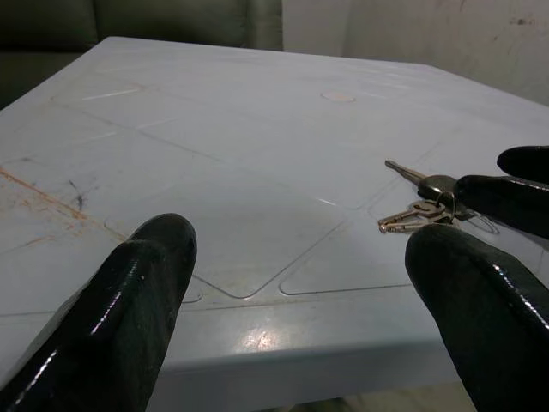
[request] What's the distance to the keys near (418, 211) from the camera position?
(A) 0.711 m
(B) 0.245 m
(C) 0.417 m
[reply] (B) 0.245 m
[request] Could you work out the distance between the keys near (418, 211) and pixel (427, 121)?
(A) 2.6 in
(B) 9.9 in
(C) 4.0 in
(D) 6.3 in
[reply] (B) 9.9 in
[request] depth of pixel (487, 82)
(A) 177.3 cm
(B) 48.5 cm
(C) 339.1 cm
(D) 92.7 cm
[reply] (D) 92.7 cm
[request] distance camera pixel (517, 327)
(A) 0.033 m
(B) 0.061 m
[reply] (B) 0.061 m
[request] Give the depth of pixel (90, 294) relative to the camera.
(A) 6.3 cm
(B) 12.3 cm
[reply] (A) 6.3 cm
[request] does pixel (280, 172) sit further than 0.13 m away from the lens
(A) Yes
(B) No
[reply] (A) Yes
